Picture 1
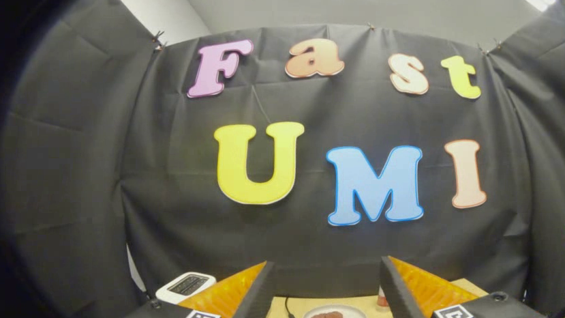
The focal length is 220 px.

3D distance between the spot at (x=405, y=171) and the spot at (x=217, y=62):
99.8 cm.
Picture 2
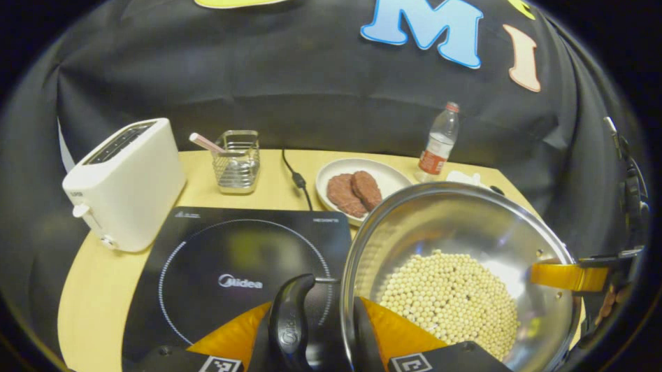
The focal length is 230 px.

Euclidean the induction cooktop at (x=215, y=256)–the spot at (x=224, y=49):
50.0 cm.
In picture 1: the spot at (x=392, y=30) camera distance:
85.2 cm.
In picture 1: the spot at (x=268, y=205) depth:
78.3 cm.
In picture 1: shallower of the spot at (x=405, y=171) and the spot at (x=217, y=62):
The spot at (x=405, y=171).
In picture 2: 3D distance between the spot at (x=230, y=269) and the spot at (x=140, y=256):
20.4 cm.
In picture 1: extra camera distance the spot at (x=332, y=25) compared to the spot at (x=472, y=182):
28.6 cm.
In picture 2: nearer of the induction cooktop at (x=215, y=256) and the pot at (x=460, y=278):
The pot.
